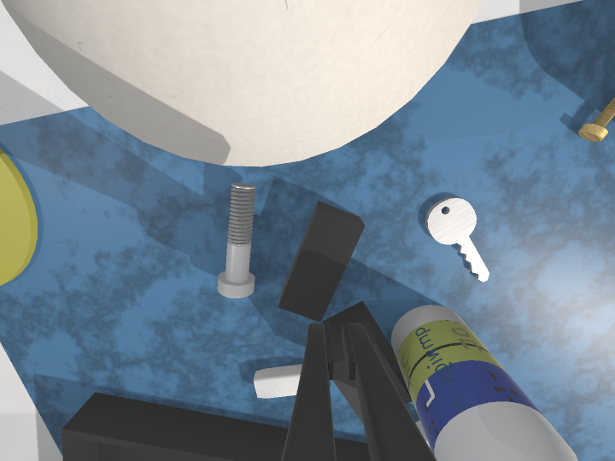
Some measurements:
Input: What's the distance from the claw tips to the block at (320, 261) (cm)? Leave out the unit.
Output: 3.3
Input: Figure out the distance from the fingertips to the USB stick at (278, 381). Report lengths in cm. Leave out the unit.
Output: 7.4
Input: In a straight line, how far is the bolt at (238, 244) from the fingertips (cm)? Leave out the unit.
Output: 6.0
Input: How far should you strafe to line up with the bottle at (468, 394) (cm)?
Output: right 4.8
